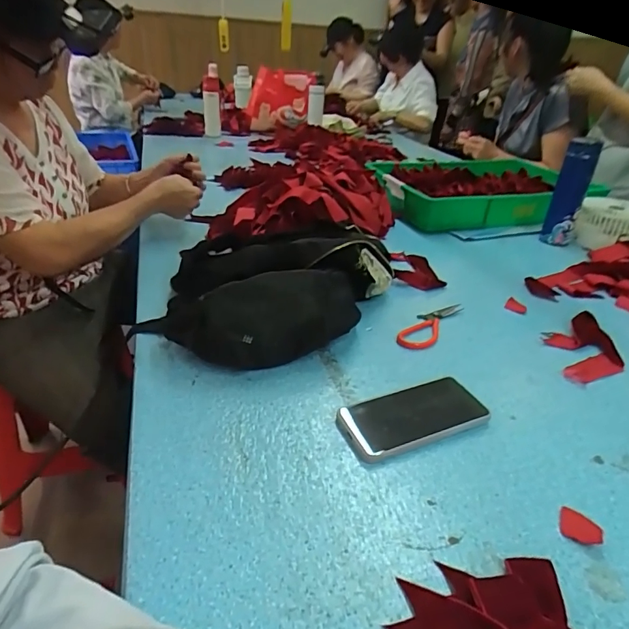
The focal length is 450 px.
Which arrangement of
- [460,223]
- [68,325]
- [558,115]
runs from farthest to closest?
[558,115], [460,223], [68,325]

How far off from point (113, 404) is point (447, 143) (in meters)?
2.345

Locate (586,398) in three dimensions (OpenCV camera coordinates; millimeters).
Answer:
(336, 104, 552)

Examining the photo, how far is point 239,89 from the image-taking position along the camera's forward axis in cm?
221.8

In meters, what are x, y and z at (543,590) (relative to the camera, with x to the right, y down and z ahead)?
(0.174, 0.210, 0.340)

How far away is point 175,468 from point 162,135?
164.8 centimetres

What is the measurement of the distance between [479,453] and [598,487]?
11.1 cm

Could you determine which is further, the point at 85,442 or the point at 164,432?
the point at 85,442

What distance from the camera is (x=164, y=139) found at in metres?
1.783

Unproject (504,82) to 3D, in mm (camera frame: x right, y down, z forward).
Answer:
(770, -943, 1820)

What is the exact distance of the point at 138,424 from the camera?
0.484m

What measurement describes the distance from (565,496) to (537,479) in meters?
0.027

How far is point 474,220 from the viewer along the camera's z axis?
3.322 feet

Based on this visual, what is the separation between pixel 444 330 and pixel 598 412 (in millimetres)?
217

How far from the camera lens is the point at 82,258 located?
0.763 metres

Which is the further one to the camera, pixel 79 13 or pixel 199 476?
pixel 79 13

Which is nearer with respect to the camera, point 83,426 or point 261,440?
point 261,440

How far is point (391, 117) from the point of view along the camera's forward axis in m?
2.086

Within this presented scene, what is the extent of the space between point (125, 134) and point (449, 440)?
2011mm

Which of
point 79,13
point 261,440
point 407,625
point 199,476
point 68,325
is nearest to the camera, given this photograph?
point 407,625

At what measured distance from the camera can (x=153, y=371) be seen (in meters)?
0.566

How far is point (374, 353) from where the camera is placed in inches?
24.41

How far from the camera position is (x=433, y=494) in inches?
16.77
